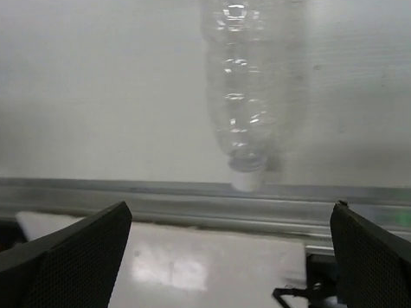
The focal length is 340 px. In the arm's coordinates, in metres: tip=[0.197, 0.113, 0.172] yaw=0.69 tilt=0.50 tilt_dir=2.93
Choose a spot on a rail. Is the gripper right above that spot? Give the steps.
Rail: pixel (140, 194)
Spot straight below the gripper: (298, 105)
Offset right in the picture ≈ -0.172 m
Offset up in the picture ≈ -0.124 m
Picture right, in the arm's axes = (cos(yaw), sin(yaw)) = (cos(0.69), sin(0.69)) = (0.771, 0.637)
Picture up, in the arm's axes = (-sin(yaw), cos(yaw)) = (-0.637, 0.771)
Move = offset right × picture right + offset up × picture up = -0.172 × (0.771, 0.637) + (-0.124) × (-0.637, 0.771) = (-0.054, -0.205) m
New position = tip + move = (0.197, 0.113) + (-0.054, -0.205) = (0.143, -0.092) m
Distance to move = √((-0.054)² + (-0.205)²) = 0.212 m
Lined up (within 0.02 m)? 0.212 ≥ 0.02, so no
